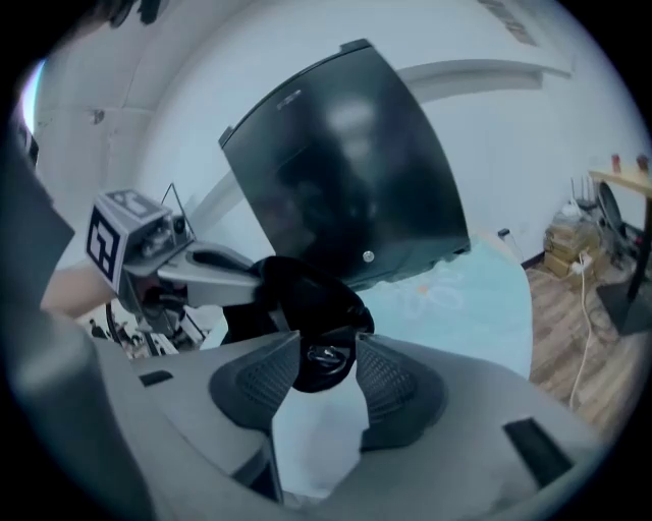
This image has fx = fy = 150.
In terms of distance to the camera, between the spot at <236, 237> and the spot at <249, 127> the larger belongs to the spot at <236, 237>.
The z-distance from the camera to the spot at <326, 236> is 0.300 m.
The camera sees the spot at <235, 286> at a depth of 0.119 m.
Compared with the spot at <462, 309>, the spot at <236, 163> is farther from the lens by 0.120 m.
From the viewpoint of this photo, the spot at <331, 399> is 0.148 m away.
